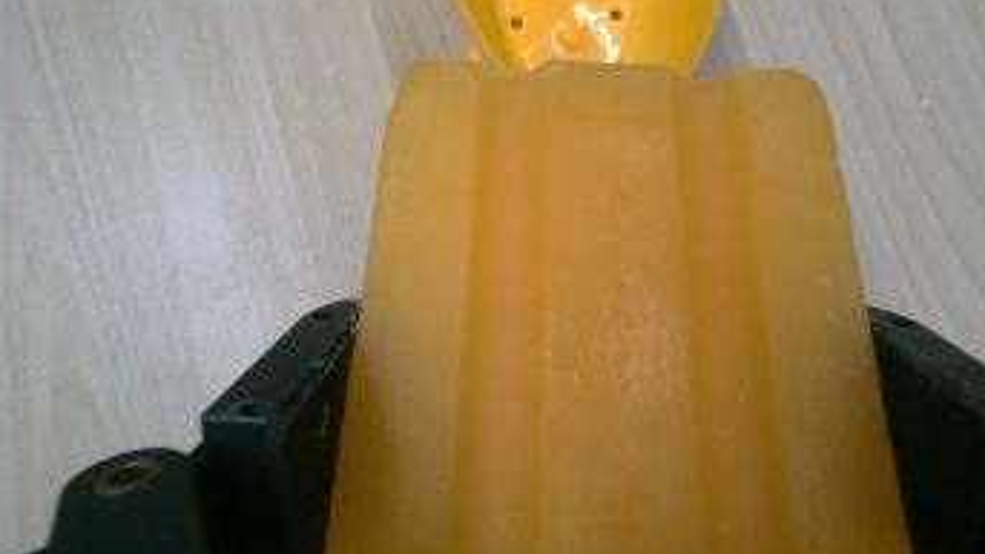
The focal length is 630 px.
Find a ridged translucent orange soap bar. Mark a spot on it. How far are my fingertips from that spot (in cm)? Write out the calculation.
Where the fingertips would meet: at (588, 323), depth ≈ 11.2 cm
Ridged translucent orange soap bar: at (618, 472), depth ≈ 7.3 cm
Ahead = object depth − fingertip depth = 7.3 − 11.2 = -3.9 cm
Right of the fingertips ≈ 0.1 cm
Down from the fingertips ≈ 1.5 cm
Straight-line distance = √(ahead² + right² + down²) = √((-3.9)² + 0.1² + 1.5²) = 4.2 cm
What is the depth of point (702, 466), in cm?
7.4
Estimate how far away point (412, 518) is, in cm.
7.3
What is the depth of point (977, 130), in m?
0.23
